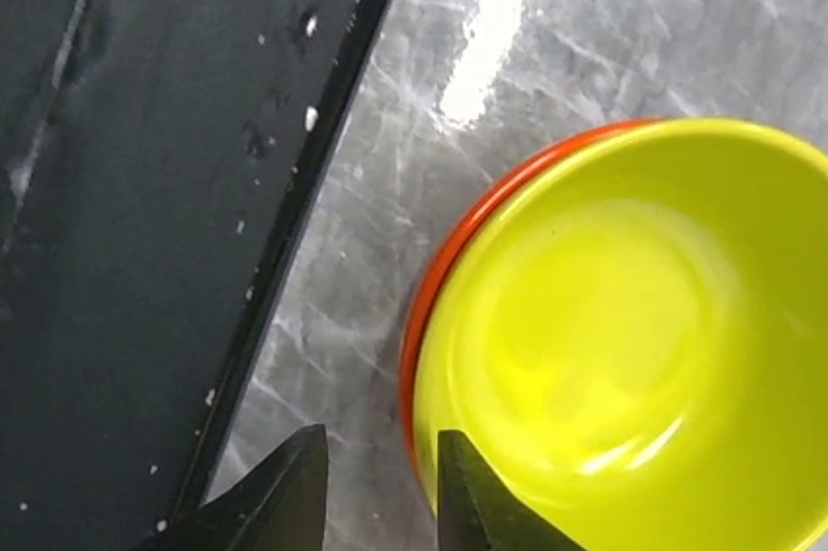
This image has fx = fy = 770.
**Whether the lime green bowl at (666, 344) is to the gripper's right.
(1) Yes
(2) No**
1

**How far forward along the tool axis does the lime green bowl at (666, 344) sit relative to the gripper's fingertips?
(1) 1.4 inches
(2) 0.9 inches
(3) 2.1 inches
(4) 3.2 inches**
3

